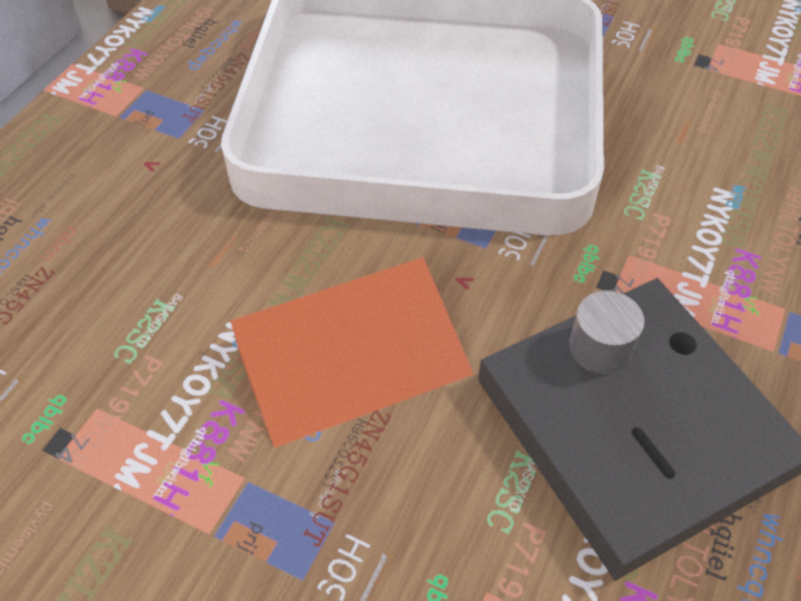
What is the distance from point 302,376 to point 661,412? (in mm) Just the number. 217
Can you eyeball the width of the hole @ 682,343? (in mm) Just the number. 17
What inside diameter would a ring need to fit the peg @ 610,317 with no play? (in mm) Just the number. 39
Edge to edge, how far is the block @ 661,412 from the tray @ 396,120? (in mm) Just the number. 74
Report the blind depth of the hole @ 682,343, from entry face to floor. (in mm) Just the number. 17
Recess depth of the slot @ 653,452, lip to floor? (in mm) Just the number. 8
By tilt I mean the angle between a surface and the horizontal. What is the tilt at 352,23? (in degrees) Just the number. 0
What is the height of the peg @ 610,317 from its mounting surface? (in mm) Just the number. 32
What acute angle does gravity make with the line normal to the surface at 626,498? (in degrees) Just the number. 0
